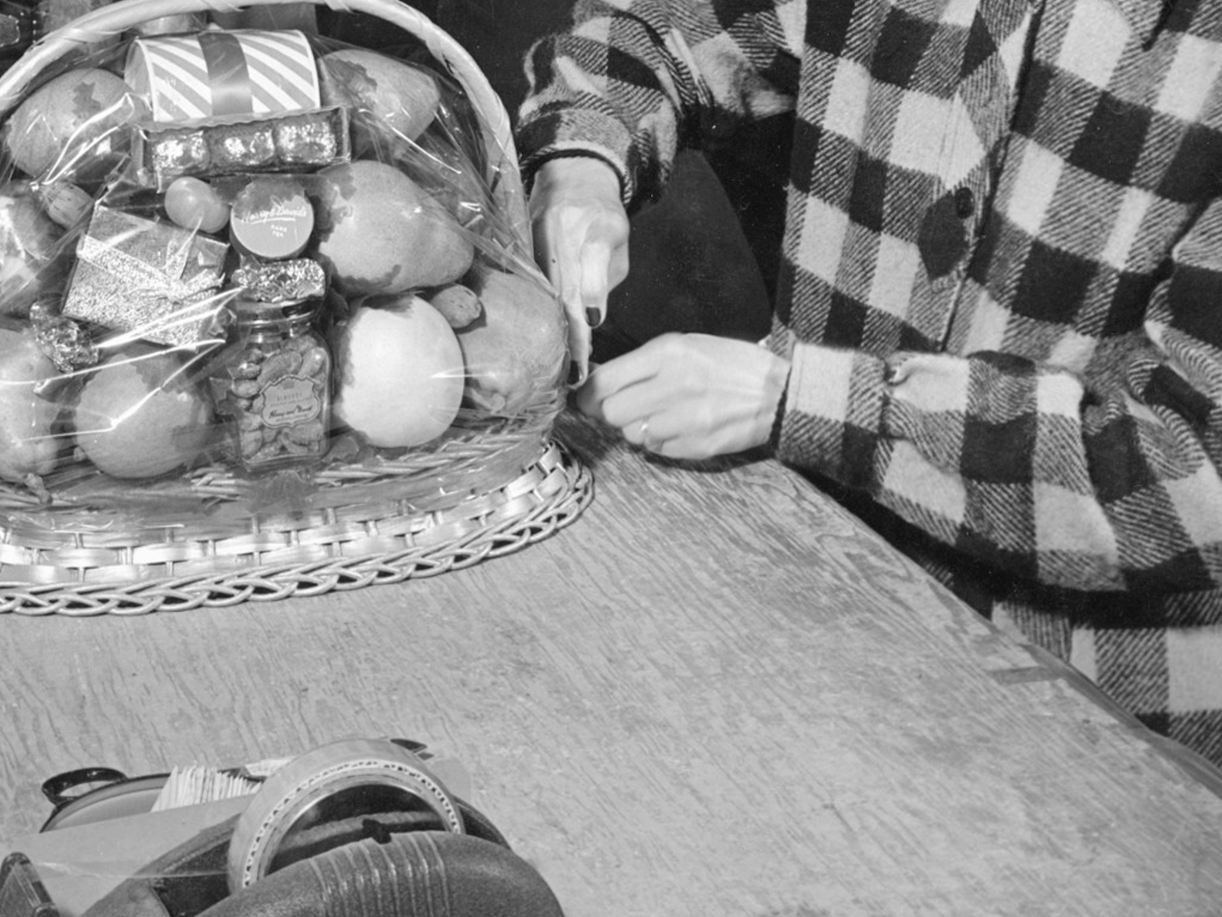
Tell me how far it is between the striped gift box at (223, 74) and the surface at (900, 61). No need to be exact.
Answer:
About 49 cm
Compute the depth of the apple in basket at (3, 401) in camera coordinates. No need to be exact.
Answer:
About 173 cm
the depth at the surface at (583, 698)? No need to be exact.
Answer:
About 165 cm
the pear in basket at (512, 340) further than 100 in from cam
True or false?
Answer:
False
